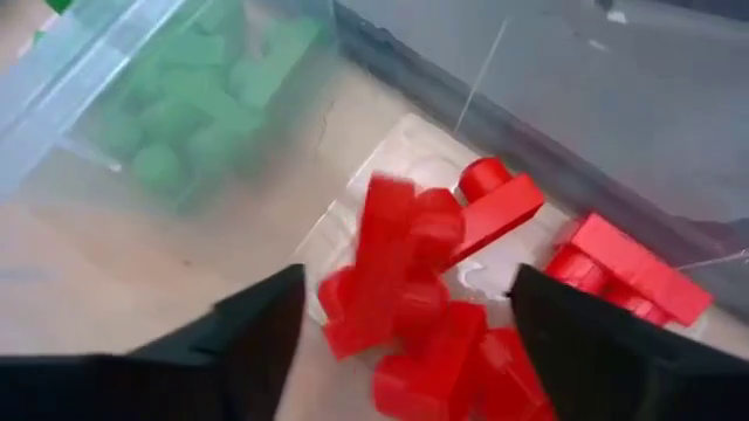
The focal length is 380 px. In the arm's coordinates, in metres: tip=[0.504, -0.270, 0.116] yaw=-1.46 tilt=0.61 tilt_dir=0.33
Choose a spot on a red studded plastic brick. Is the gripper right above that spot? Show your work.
Red studded plastic brick: at (392, 263)
Where the gripper would land: (414, 279)
Offset right in the picture ≈ -0.007 m
Offset up in the picture ≈ 0.005 m
Picture right, in the arm's axes = (cos(yaw), sin(yaw)) = (cos(-1.46), sin(-1.46)) = (0.111, -0.994)
Picture up, in the arm's axes = (-sin(yaw), cos(yaw)) = (0.994, 0.111)
Move = offset right × picture right + offset up × picture up = -0.007 × (0.111, -0.994) + 0.005 × (0.994, 0.111) = (0.004, 0.008) m
New position = tip + move = (0.504, -0.270) + (0.004, 0.008) = (0.508, -0.262) m
Distance to move = √(0.004² + 0.008²) = 0.009 m
Lined up (within 0.02 m)? 0.009 < 0.02, so yes
